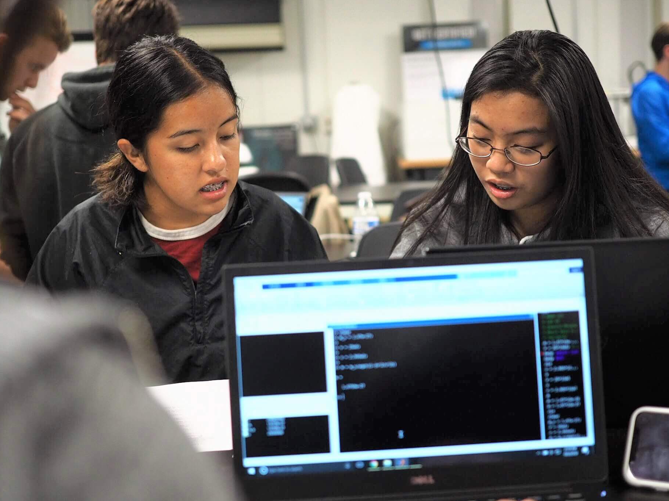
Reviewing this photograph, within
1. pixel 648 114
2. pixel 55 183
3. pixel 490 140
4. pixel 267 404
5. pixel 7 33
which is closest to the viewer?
pixel 7 33

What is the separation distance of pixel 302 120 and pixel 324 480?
7294 mm

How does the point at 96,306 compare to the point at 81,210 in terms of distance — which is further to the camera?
the point at 81,210

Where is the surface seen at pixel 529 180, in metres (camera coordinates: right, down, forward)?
(0.38, -0.14, 1.56)

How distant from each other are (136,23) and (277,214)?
2.55ft

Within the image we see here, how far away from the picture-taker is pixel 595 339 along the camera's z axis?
0.97m

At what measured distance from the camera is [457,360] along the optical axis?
975 mm

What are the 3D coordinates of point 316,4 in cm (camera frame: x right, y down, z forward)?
(-18, -246, 799)

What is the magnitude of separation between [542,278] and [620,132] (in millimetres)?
771

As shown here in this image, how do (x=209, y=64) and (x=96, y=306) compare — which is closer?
(x=96, y=306)

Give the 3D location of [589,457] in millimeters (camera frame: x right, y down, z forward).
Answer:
(312, 254, 966)

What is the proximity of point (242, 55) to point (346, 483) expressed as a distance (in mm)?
7400

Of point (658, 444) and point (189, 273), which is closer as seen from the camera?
point (658, 444)

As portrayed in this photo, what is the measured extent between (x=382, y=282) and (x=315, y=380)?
14 centimetres

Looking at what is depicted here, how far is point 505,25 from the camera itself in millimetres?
3203

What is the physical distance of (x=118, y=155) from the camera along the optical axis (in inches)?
72.1

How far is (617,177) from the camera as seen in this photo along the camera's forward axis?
5.09 feet

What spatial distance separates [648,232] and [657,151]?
133 inches

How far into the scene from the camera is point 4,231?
2.14 metres

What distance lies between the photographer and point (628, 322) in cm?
108

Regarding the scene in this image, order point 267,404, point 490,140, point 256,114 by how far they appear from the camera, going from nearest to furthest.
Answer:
1. point 267,404
2. point 490,140
3. point 256,114

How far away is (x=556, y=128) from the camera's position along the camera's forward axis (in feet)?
4.95

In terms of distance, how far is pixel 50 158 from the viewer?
2.20 metres
